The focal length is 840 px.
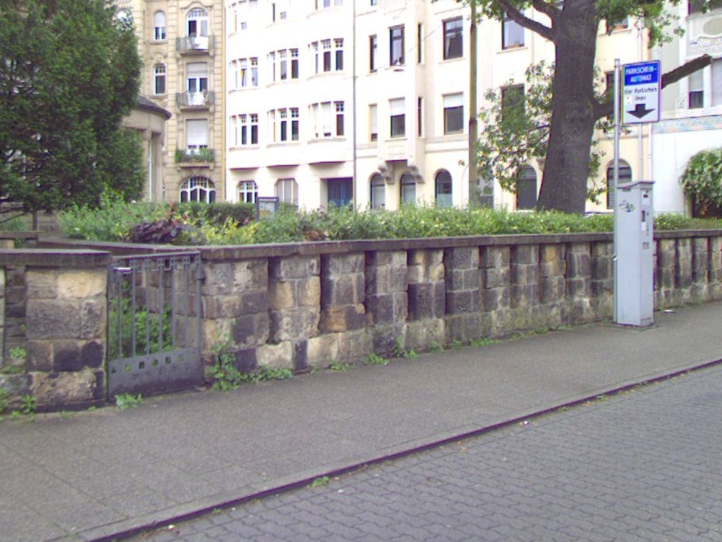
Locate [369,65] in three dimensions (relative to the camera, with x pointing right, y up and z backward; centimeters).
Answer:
(45, 1077, -4560)

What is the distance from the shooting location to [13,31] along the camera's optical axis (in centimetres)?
1133

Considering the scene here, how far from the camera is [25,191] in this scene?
39.2ft

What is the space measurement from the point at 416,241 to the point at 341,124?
4324 cm

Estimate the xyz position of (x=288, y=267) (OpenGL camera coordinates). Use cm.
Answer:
(-63, 3, -712)

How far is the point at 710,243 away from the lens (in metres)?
13.6

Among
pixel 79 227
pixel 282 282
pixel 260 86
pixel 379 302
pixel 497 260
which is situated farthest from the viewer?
pixel 260 86

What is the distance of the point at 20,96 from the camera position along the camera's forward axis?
1200cm

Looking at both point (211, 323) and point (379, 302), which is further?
point (379, 302)

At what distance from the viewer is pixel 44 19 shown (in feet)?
42.3

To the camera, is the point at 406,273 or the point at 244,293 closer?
the point at 244,293

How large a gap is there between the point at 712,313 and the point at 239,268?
770 centimetres

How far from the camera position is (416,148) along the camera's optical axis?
42.6m

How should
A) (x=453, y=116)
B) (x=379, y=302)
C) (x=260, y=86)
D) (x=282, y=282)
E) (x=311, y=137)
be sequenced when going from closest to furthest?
(x=282, y=282)
(x=379, y=302)
(x=453, y=116)
(x=311, y=137)
(x=260, y=86)

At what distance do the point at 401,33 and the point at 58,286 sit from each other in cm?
3949

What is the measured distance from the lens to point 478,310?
30.2 feet

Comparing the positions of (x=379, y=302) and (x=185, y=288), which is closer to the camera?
(x=185, y=288)

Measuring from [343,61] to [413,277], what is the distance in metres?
39.8

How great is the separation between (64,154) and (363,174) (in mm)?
34532

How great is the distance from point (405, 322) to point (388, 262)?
62 centimetres

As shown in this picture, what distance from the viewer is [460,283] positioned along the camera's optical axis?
8948 mm

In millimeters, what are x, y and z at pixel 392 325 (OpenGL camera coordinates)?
(282, -489, -8135)

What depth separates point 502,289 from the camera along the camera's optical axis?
953cm
